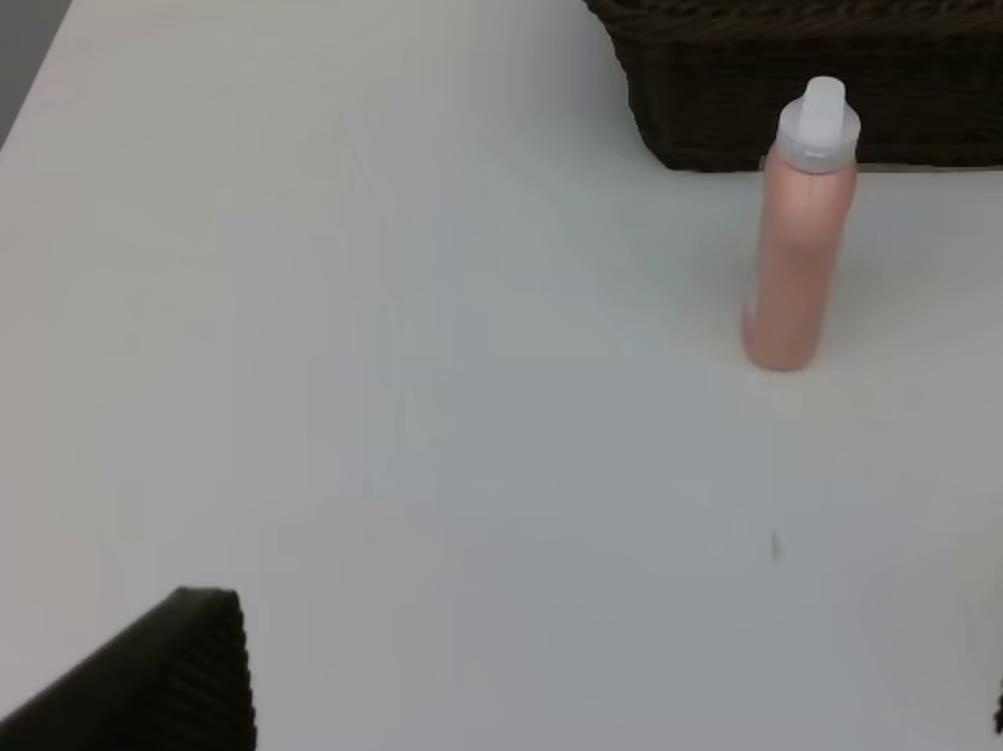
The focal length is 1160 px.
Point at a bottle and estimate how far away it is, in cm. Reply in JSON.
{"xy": [809, 177], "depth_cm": 39.6}
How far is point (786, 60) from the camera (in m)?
0.478
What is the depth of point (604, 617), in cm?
39.6
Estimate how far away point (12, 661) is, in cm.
38.5
